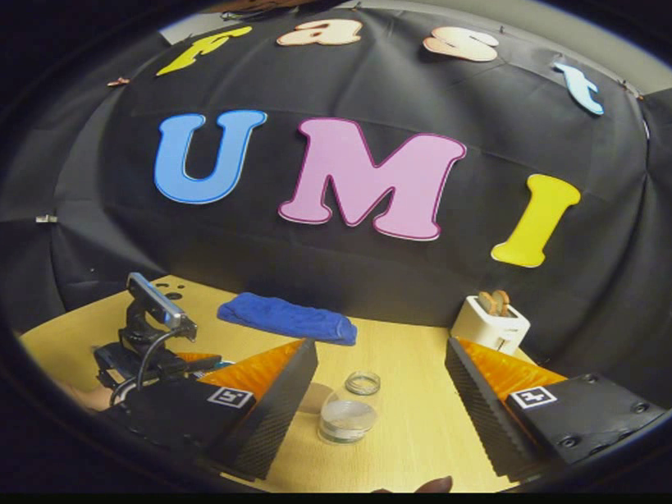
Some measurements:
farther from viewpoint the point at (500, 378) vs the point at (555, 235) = The point at (555, 235).
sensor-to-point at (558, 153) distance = 55.1 centimetres.
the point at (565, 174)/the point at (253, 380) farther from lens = The point at (565, 174).
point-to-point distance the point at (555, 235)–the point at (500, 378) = 84.2 centimetres.
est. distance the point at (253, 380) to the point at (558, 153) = 91.4 centimetres.
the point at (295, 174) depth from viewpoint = 69.4 centimetres.
